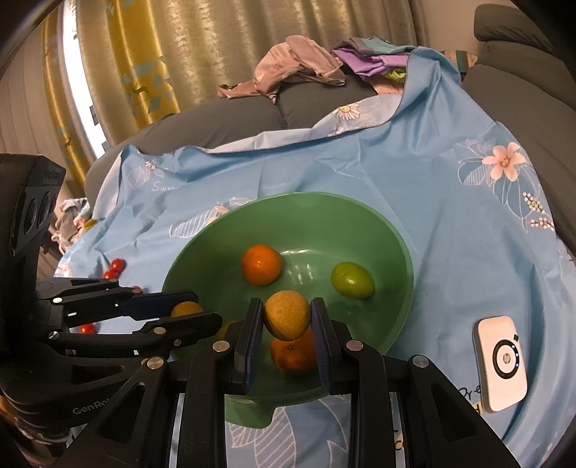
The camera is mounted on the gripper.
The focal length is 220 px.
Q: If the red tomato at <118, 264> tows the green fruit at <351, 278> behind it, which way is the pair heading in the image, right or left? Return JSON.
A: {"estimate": "left"}
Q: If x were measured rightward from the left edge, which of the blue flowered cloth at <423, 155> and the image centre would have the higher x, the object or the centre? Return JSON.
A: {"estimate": "the object"}
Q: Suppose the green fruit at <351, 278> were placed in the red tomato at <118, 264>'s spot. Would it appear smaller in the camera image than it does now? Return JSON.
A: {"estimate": "yes"}
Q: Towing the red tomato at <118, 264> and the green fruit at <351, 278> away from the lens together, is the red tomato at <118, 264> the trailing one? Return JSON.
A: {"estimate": "no"}
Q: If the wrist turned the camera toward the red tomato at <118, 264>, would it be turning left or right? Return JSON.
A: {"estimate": "left"}
